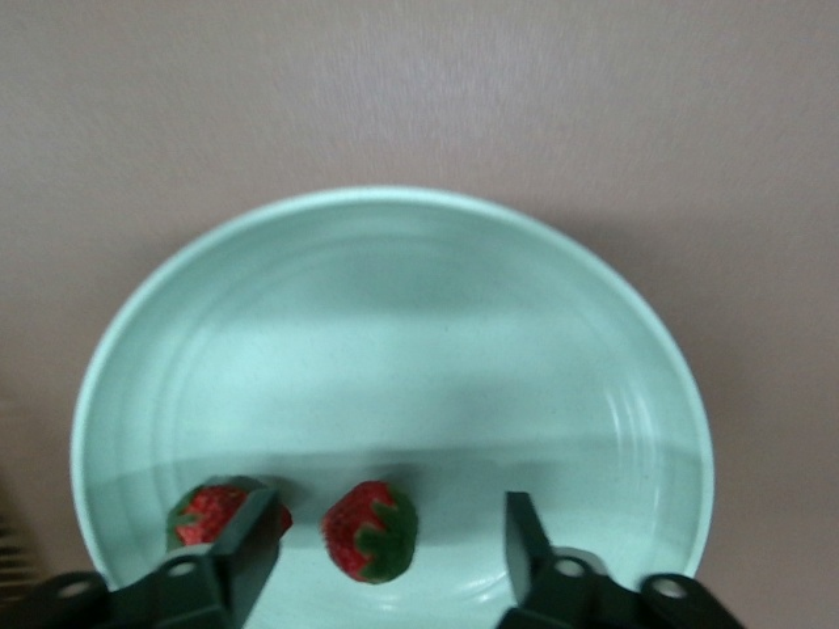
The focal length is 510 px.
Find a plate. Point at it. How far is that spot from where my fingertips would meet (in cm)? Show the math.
Where the fingertips would meet: at (391, 512), depth ≈ 16.4 cm
Plate: at (393, 262), depth ≈ 15.8 cm
Ahead = object depth - fingertip depth = 15.8 - 16.4 = -0.6 cm
Right of the fingertips ≈ 0.1 cm
Down from the fingertips ≈ -8.0 cm
Straight-line distance = sqrt(ahead^2 + right^2 + down^2) = sqrt((-0.6)^2 + 0.1^2 + (-8.0)^2) = 8.0 cm
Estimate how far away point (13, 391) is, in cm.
18.0
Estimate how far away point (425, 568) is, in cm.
18.8
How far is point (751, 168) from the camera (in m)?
0.15
